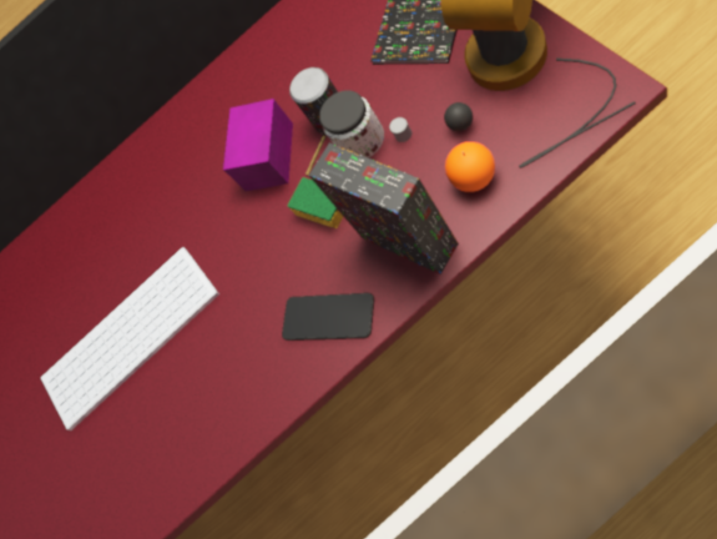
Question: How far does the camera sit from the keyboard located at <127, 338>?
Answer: 1.4 m

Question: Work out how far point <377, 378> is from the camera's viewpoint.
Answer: 2.0 m

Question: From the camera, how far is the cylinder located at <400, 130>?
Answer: 1.3 m

